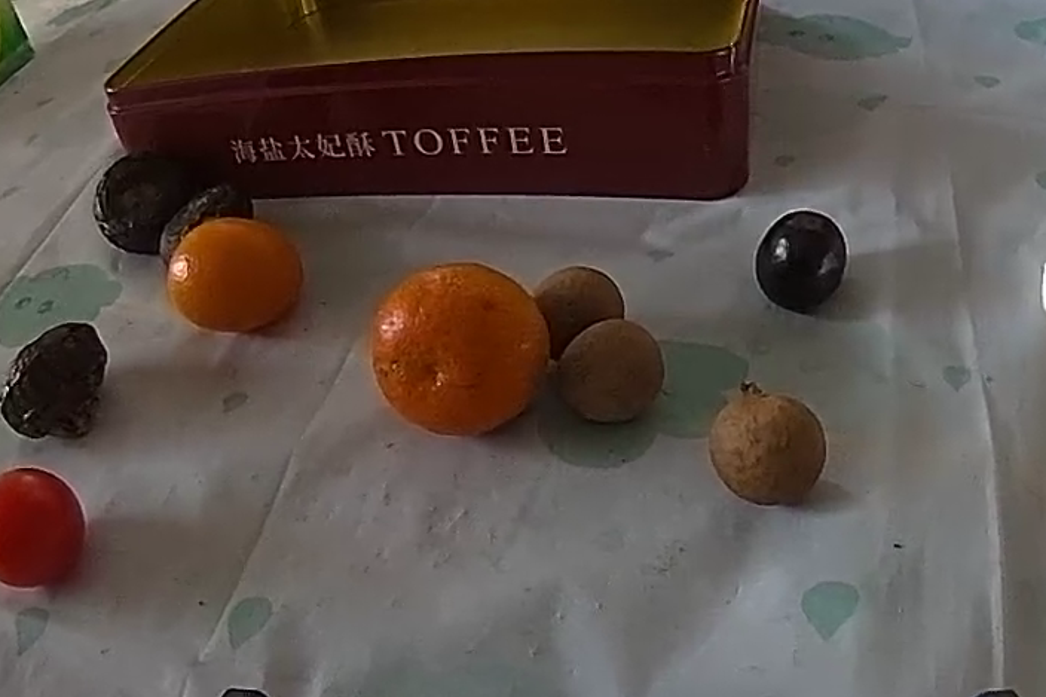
Name the side of the small brown fruit seen at x=761, y=437 where the red tomato seen at x=27, y=517 isn't, right or left. right
If a robot asked for the leftmost of the dark round fruit seen at x=803, y=256 and the red tomato seen at x=27, y=517 picked the dark round fruit seen at x=803, y=256, did it make a mistake? yes
